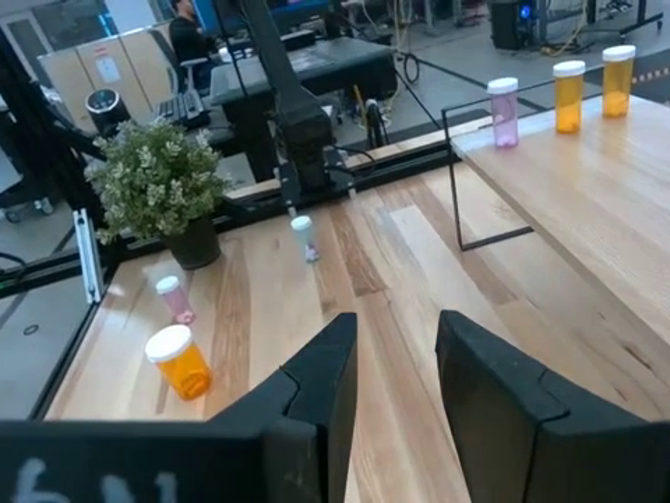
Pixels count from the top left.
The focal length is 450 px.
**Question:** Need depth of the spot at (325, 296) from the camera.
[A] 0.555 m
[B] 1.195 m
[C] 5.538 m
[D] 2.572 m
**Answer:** A

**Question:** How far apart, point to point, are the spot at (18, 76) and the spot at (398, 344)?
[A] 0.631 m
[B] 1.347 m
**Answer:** A

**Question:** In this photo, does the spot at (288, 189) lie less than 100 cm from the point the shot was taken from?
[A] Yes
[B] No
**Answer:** A

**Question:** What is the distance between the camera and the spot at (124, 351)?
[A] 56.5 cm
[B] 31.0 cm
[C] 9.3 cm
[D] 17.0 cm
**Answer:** A

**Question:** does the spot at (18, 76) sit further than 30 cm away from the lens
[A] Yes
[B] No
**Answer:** A

